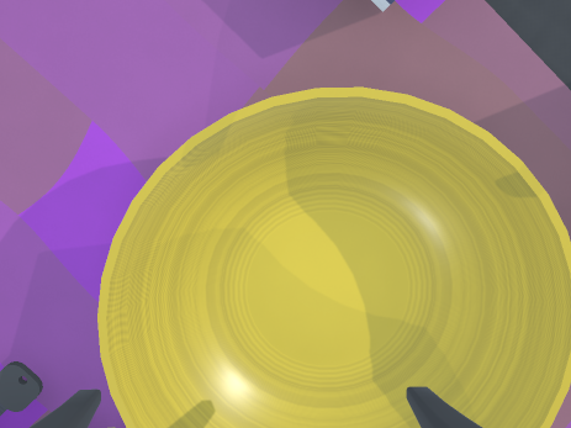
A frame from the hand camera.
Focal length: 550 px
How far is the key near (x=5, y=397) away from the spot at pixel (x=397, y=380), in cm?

17.3 cm.

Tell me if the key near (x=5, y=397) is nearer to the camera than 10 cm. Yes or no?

No.

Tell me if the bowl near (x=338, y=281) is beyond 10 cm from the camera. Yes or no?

Yes.

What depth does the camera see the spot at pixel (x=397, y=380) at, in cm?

23.6 cm.

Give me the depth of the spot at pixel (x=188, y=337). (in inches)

8.7 in.

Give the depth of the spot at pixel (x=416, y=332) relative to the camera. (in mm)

235 mm.

